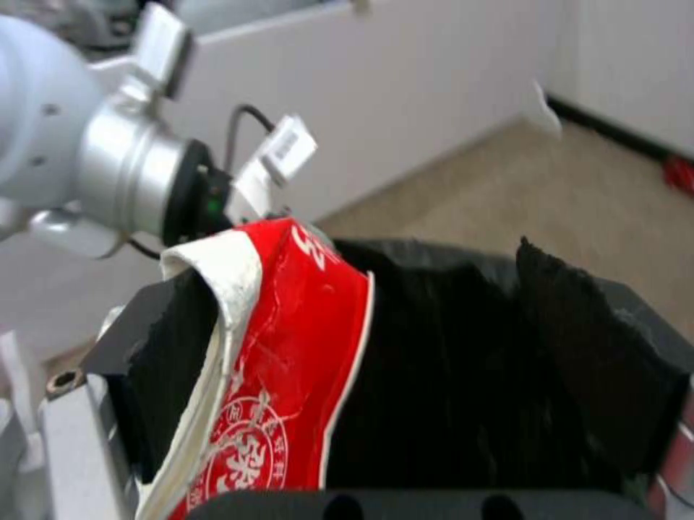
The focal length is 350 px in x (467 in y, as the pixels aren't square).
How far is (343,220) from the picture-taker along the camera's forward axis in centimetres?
95.6

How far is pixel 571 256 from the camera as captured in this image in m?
0.83

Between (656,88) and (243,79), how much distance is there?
115.0 centimetres

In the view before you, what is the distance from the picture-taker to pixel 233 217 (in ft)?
0.77

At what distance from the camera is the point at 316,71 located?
74.7 cm

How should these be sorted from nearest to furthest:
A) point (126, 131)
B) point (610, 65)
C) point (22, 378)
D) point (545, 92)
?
point (126, 131)
point (22, 378)
point (610, 65)
point (545, 92)

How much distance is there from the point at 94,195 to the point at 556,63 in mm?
1427

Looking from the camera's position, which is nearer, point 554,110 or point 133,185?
point 133,185

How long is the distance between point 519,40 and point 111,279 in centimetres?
122.3

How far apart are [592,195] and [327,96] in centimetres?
75.2

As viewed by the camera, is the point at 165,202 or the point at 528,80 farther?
the point at 528,80

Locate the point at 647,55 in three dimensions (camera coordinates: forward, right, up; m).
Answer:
(1.016, 0.859, 0.446)

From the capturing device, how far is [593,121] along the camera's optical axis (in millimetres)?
1158

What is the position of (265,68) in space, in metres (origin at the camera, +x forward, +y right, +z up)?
(0.681, -0.162, 0.280)

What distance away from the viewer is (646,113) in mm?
1054

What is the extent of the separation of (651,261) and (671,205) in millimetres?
207

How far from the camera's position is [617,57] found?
3.524 feet

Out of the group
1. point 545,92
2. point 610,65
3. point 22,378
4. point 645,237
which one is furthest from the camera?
point 545,92

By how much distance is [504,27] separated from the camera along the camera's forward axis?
1039mm

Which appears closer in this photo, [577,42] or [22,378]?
[22,378]

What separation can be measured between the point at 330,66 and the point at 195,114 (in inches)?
11.46

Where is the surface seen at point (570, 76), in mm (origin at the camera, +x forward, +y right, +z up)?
(1201, 756, 475)

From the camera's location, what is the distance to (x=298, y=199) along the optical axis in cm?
84.8
